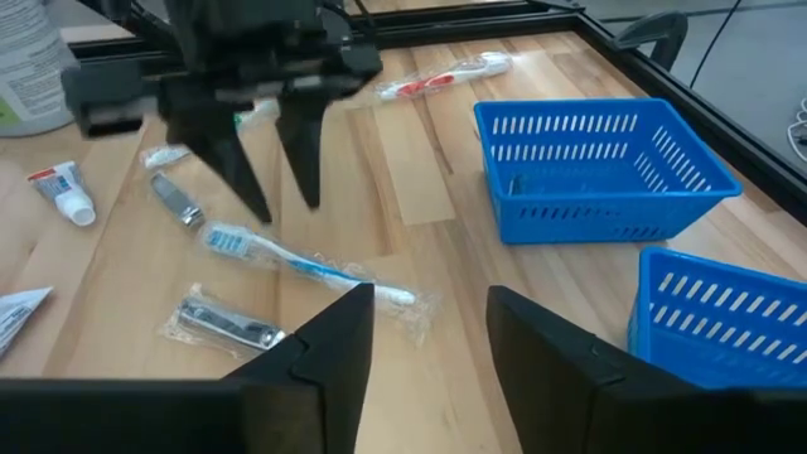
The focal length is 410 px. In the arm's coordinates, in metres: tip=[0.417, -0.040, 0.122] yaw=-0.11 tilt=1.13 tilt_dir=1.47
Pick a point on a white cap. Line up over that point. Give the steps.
White cap: at (73, 203)
Where the gripper would land: (429, 453)
Error right in the image: about -0.263 m
Error up in the image: about 0.168 m
Image right, in the arm's axes = (cos(yaw), sin(yaw)) = (cos(-0.11), sin(-0.11)) = (0.994, -0.110)
Image up, in the arm's axes = (-sin(yaw), cos(yaw)) = (0.110, 0.994)
Move = error right * image right + error up * image up = -0.263 * (0.994, -0.110) + 0.168 * (0.110, 0.994) = (-0.243, 0.196) m
New position = tip + move = (0.417, -0.040) + (-0.243, 0.196) = (0.174, 0.156) m
Length of the move = sqrt((-0.243)^2 + 0.196^2) = 0.312 m
Lined up before moving (within 0.02 m)? 0.312 >= 0.02, so no
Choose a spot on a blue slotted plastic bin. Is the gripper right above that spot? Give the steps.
Blue slotted plastic bin: at (603, 170)
Where the gripper would land: (429, 453)
Error right in the image: about 0.158 m
Error up in the image: about 0.214 m
Image right, in the arm's axes = (cos(yaw), sin(yaw)) = (cos(-0.11), sin(-0.11)) = (0.994, -0.110)
Image up, in the arm's axes = (-sin(yaw), cos(yaw)) = (0.110, 0.994)
Move = error right * image right + error up * image up = 0.158 * (0.994, -0.110) + 0.214 * (0.110, 0.994) = (0.181, 0.195) m
New position = tip + move = (0.417, -0.040) + (0.181, 0.195) = (0.598, 0.155) m
Length of the move = sqrt(0.181^2 + 0.195^2) = 0.266 m
Lined up (within 0.02 m)? 0.266 >= 0.02, so no
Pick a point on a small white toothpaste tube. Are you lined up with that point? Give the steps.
Small white toothpaste tube: at (57, 182)
Where the gripper would land: (429, 453)
Error right in the image: about -0.295 m
Error up in the image: about 0.198 m
Image right, in the arm's axes = (cos(yaw), sin(yaw)) = (cos(-0.11), sin(-0.11)) = (0.994, -0.110)
Image up, in the arm's axes = (-sin(yaw), cos(yaw)) = (0.110, 0.994)
Move = error right * image right + error up * image up = -0.295 * (0.994, -0.110) + 0.198 * (0.110, 0.994) = (-0.271, 0.229) m
New position = tip + move = (0.417, -0.040) + (-0.271, 0.229) = (0.146, 0.189) m
Length of the move = sqrt((-0.271)^2 + 0.229^2) = 0.355 m
Lined up (within 0.02 m)? 0.355 >= 0.02, so no
